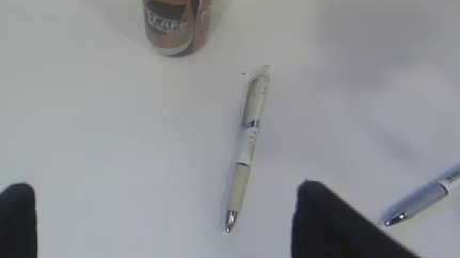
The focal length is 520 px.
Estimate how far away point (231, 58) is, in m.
0.470
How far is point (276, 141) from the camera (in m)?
0.436
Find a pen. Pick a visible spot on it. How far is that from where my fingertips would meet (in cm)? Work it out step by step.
Where the fingertips would meet: at (164, 219), depth ≈ 12.0 cm
Pen: at (256, 93), depth ≈ 44.7 cm
Forward = object depth - fingertip depth = 44.7 - 12.0 = 32.7 cm
Right of the fingertips ≈ 8.5 cm
Down from the fingertips ≈ -2.2 cm
Distance = sqrt(forward^2 + right^2 + down^2) = sqrt(32.7^2 + 8.5^2 + (-2.2)^2) = 33.9 cm
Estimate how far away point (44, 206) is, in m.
0.420
